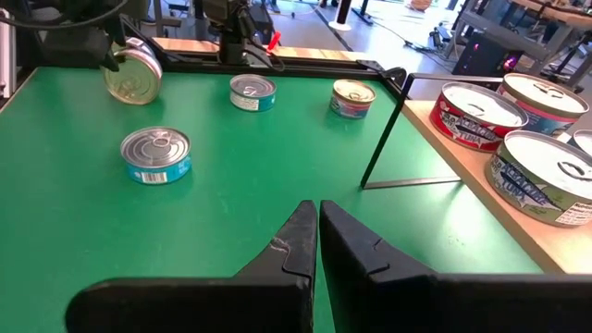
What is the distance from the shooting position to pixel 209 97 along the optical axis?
56.6 centimetres

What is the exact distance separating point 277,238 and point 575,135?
0.349 metres

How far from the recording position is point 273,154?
1.540 ft

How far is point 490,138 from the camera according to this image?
0.284 metres

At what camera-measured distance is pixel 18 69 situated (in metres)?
0.514

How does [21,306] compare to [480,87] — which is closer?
[21,306]

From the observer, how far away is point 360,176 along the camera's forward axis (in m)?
0.467

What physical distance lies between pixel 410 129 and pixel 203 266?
0.471 m

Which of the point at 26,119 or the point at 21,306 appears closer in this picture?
the point at 21,306

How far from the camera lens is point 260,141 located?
0.488 metres

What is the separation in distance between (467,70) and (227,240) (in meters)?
3.413

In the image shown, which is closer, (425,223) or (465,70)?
(425,223)

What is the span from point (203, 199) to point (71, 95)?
324mm

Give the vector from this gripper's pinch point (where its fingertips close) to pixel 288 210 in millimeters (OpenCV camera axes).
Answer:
(-19, 41, 282)

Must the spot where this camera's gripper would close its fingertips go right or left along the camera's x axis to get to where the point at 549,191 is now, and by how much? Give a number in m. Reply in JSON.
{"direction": "right", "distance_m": 0.175}

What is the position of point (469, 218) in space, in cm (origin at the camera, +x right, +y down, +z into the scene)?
(25.4, 7.9, 43.6)

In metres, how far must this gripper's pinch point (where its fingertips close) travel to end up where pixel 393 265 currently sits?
0.048

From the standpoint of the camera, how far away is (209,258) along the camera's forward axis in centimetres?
32.2

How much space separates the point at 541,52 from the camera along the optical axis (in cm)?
265.8

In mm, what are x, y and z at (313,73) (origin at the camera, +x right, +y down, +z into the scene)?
(43, -211, 702)

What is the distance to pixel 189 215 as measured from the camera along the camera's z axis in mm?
359

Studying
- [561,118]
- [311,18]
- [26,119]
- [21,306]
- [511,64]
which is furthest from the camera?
[311,18]

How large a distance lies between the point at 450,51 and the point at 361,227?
4064 mm

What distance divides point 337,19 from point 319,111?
12.949ft

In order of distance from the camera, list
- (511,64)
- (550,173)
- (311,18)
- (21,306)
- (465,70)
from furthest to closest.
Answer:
(311,18), (465,70), (511,64), (21,306), (550,173)

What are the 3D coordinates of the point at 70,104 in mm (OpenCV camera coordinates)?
(-359, -95, 479)

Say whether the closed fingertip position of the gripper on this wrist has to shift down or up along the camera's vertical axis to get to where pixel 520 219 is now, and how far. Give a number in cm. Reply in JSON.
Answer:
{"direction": "down", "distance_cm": 2.4}
